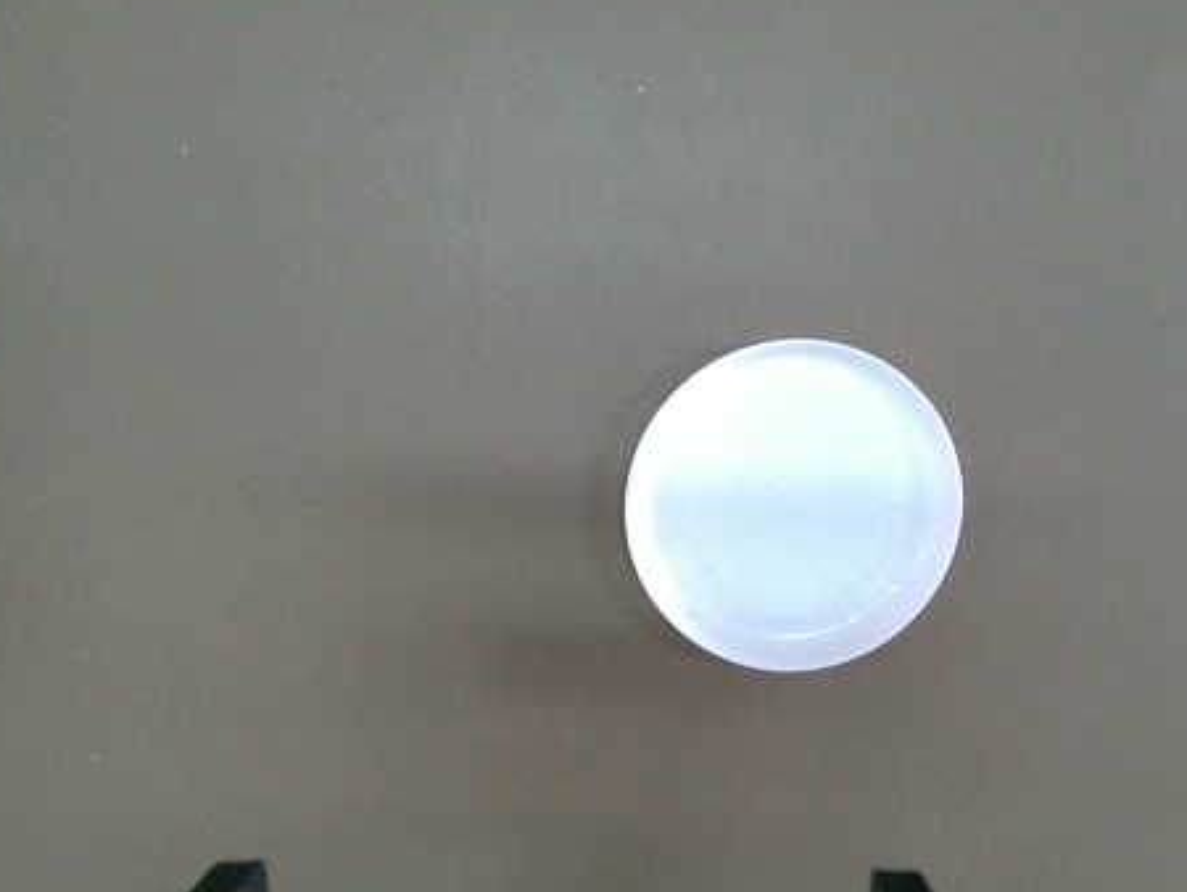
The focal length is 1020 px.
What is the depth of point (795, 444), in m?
0.561
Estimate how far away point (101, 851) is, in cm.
61.0
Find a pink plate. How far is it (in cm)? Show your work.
Pixel: (795, 508)
Endpoints: (673, 626), (913, 385)
Span in the image = sqrt((913 - 673)^2 + (626 - 385)^2) = 340 px
Actual span: about 18.5 cm
Distance = focal length * actual span / span in the image = 1020 * 18.5 / 340 = 55.5 cm
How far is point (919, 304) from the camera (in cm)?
55.5
